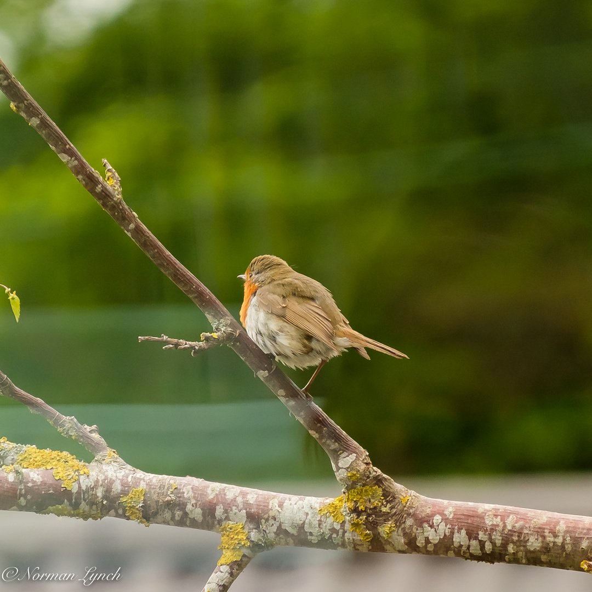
From the camera's viewpoint, the closer of the robin and the thin twig at (192, 345) is the thin twig.
In the real scene, the thin twig at (192, 345) and the robin at (297, 318) are separated by 10 cm, point to point.
The width across the robin works out to 6 cm.
